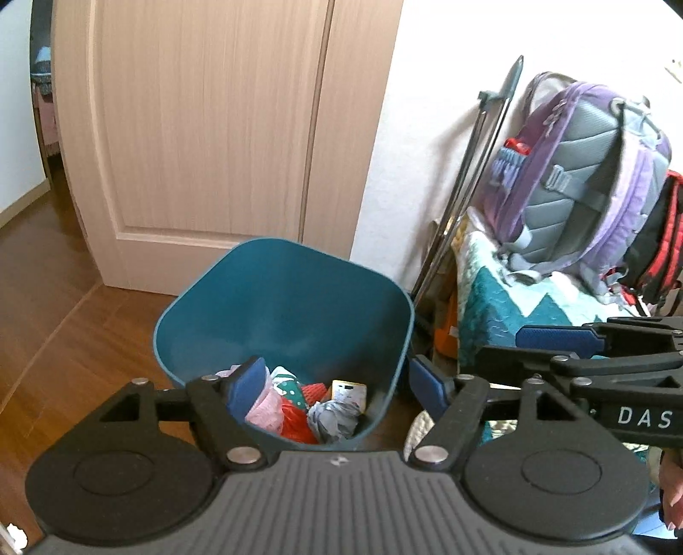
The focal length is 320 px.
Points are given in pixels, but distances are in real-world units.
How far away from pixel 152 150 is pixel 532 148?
77.1 centimetres

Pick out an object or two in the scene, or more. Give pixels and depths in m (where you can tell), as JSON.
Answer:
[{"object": "small yellow card", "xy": [350, 391]}, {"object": "grey wad", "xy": [333, 420]}, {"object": "purple backpack", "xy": [580, 179], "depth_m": 0.410}, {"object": "teal plastic bin", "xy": [286, 308], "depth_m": 0.447}, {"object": "pale wooden door", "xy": [205, 127], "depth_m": 0.560}, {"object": "pink wad", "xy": [267, 407]}]

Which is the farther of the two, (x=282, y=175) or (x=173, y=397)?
(x=282, y=175)

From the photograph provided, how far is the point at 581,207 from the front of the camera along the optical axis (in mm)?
440

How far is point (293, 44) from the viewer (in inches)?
17.67

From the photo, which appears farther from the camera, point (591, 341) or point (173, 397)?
point (591, 341)

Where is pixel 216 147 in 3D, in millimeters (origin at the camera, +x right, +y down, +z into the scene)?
(-254, -290, 591)

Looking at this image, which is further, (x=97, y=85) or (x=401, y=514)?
(x=97, y=85)

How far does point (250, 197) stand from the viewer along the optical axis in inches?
26.47

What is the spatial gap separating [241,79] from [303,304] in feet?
1.445

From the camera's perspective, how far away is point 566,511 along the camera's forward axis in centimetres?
3.5

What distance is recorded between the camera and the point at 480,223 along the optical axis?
0.628 metres

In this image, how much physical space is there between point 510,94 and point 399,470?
2.273 ft

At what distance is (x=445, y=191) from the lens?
2.344 ft

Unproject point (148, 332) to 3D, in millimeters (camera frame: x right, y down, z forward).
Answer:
(-512, 122, 754)

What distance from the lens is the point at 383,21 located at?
41.0 centimetres

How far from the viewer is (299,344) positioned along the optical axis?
48.4cm

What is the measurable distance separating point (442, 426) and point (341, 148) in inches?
23.77
